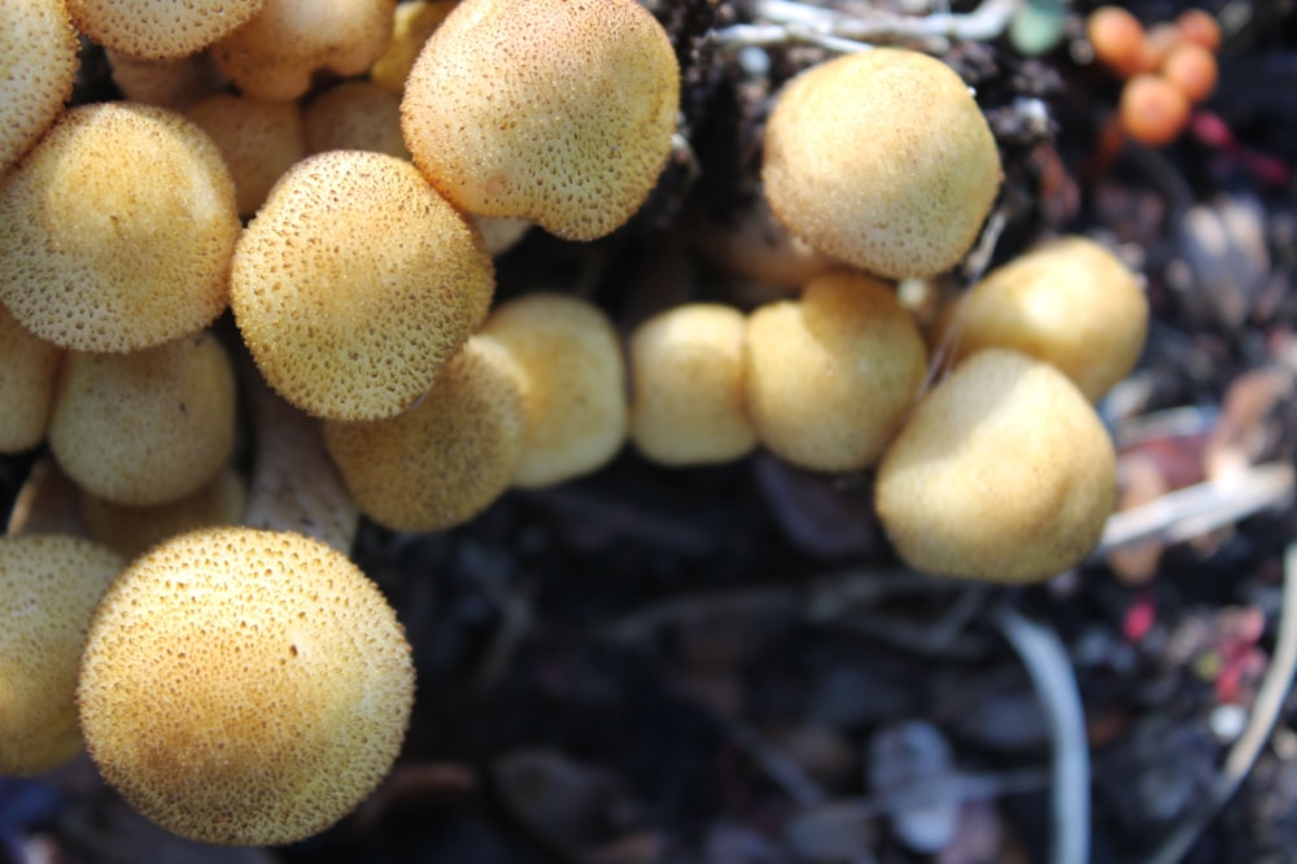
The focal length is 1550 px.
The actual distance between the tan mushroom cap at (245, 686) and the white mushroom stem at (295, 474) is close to 1.1 in.
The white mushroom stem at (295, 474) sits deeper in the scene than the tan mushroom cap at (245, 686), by 1.0 in.
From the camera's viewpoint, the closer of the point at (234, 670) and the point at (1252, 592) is the point at (234, 670).
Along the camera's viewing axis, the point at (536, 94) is 4.9 in out.
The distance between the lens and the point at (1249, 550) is 7.6 in.
